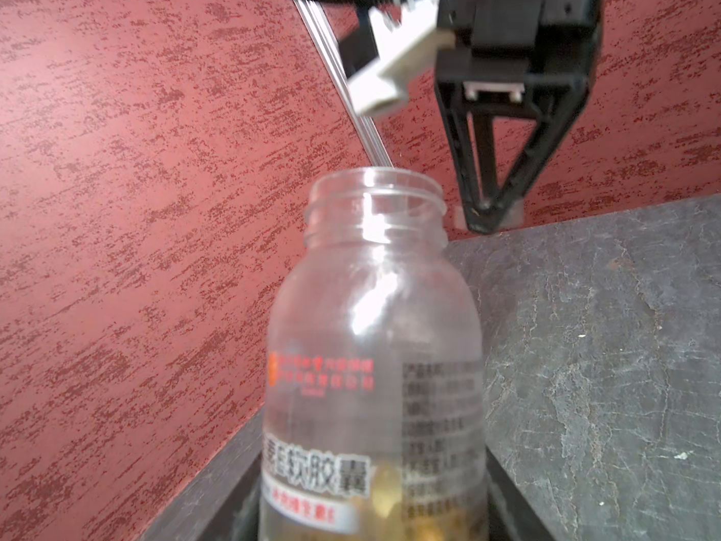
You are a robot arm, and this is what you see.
> What's the distance to the point at (677, 14) from the camera position in inches?
about 16.5 inches
> please estimate depth for the point at (259, 216)
Measure in inches.
about 24.8 inches
> Is an uncapped bottle in the frame?
yes
